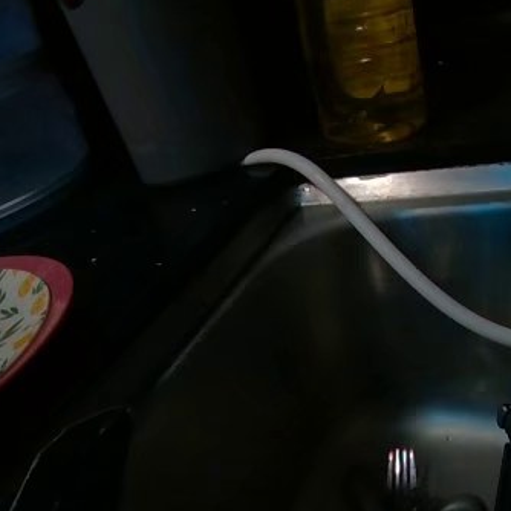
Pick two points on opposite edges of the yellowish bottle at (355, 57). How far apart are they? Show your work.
True size ≈ 7.3 cm
Edges: (310, 63), (416, 49)
Apparent size = √((416 − 310)² + (63 − 49)²) = 107 px
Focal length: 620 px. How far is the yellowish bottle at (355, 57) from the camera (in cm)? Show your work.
Depth = focal length × true size ÷ apparent size = 620 × 7.3 ÷ 107 = 42.3 cm
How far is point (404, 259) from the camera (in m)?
0.386
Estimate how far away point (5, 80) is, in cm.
48.6
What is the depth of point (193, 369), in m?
0.332
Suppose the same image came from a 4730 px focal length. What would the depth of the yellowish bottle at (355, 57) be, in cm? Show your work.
Depth = focal length × true size ÷ apparent size = 4730 × 7.3 ÷ 107 = 322.7 cm
